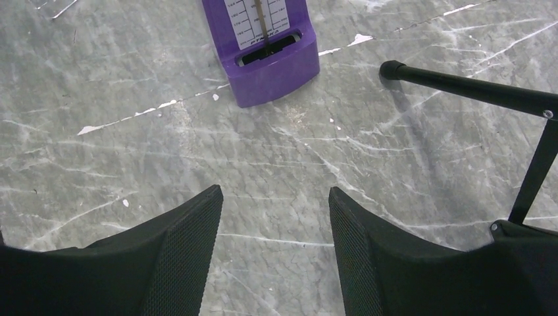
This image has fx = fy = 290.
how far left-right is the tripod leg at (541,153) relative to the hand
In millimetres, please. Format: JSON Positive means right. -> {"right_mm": 173}
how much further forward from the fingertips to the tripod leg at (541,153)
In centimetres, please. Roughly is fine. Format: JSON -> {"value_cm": 4}
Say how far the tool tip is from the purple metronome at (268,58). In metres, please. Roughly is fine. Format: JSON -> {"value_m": 0.13}
